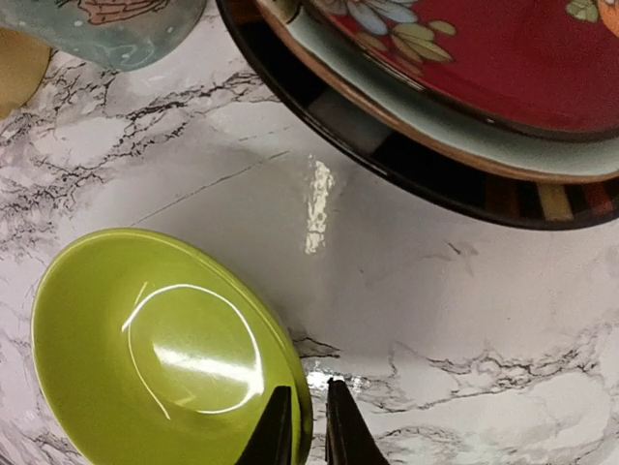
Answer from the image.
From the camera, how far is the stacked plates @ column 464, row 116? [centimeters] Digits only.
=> 7.7
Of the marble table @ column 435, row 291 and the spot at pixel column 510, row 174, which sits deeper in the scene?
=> marble table @ column 435, row 291
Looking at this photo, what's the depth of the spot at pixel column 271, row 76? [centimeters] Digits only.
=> 9.0
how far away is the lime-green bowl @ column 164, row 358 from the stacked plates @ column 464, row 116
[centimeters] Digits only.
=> 14.8
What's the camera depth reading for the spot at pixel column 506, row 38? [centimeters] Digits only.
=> 7.9
